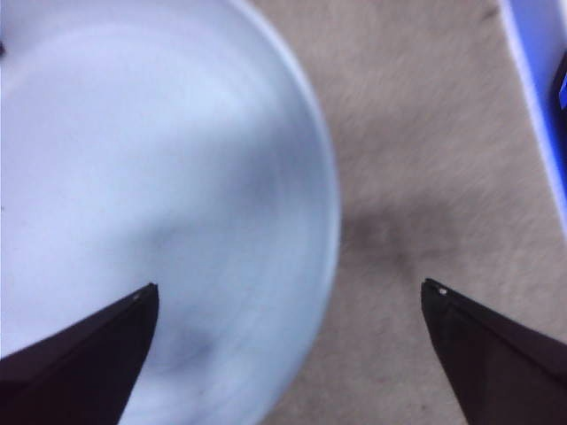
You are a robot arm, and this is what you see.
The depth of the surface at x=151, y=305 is 12.5 centimetres.
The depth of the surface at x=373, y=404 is 32.8 centimetres.
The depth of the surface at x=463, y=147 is 27.5 centimetres.
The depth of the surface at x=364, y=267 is 32.0 centimetres.
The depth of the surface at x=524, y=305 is 26.4 centimetres.
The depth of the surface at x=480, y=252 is 27.5 centimetres.
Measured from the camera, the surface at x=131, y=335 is 11.1 centimetres away.
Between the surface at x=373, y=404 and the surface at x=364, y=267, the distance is 11.2 centimetres.
